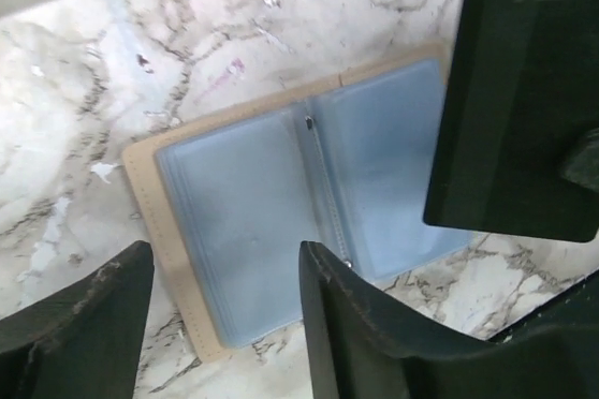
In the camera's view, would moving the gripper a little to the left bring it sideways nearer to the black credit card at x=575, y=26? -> no
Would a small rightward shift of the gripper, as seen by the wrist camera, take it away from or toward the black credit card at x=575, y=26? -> toward
